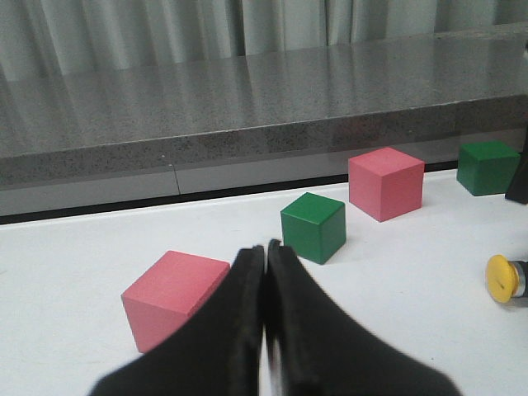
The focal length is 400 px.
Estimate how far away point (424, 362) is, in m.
0.30
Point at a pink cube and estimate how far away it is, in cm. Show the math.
Position in the image: (385, 176)
Edges: (349, 184), (421, 184)
Span in pixels = 421 − 349 = 72 px
Physical span ≈ 8.1 cm
Depth = focal length × physical span ÷ span in pixels = 400 × 8.1 ÷ 72 = 45.0 cm
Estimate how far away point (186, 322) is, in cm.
7.7
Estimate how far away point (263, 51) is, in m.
1.11
